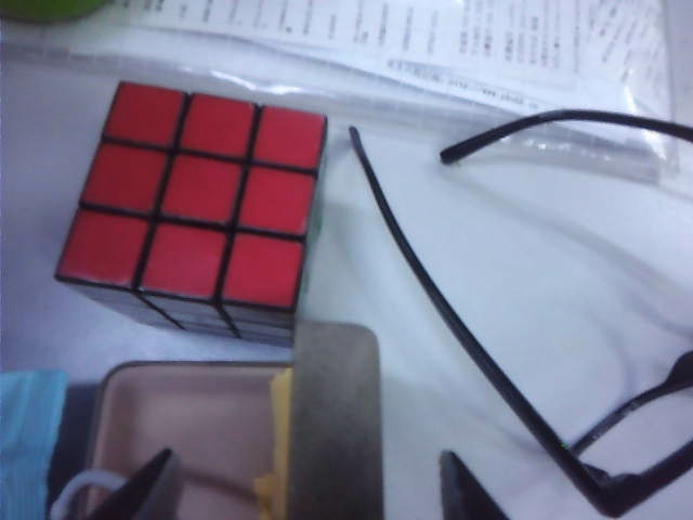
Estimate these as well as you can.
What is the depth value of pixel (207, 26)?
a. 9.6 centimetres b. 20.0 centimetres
b

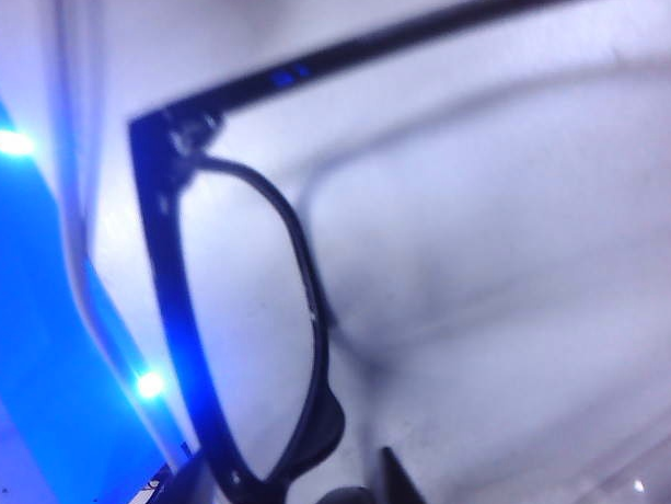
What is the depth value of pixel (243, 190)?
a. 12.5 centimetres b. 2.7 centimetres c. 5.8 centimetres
a

